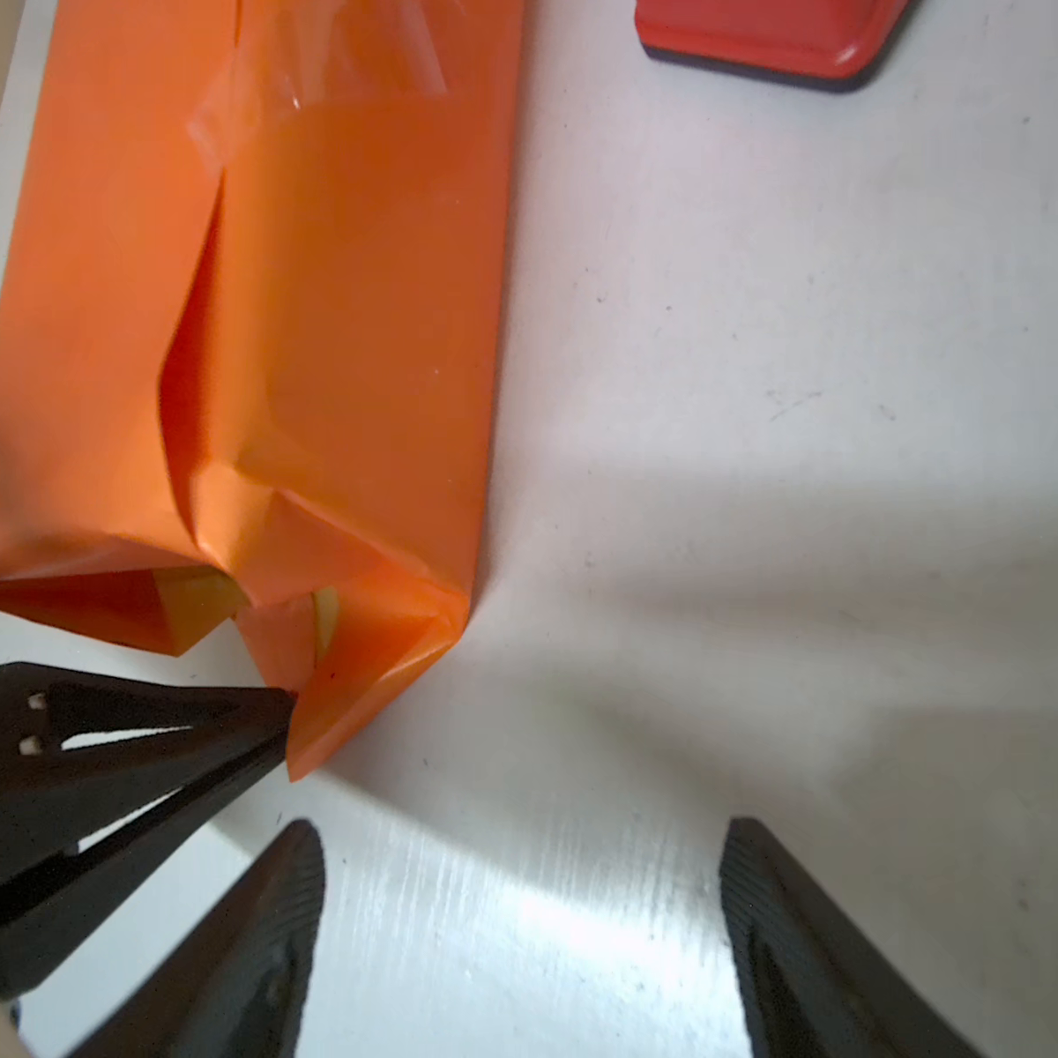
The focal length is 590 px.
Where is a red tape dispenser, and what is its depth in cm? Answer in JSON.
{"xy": [806, 41], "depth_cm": 12.1}
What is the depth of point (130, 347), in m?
0.115
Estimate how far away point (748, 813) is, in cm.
11.4
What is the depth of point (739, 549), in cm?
12.2
